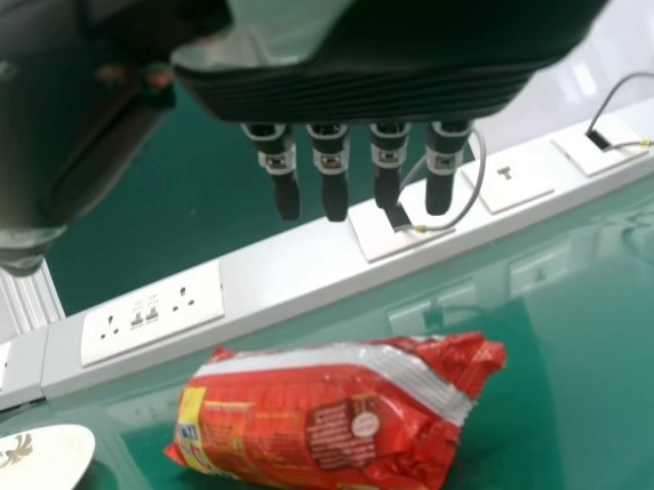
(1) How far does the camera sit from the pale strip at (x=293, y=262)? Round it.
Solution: 20in.
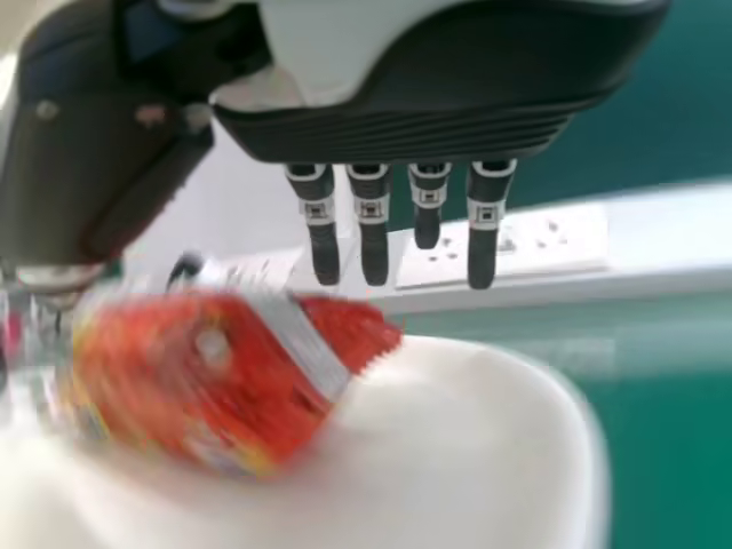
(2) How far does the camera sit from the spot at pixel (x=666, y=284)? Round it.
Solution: 12in.
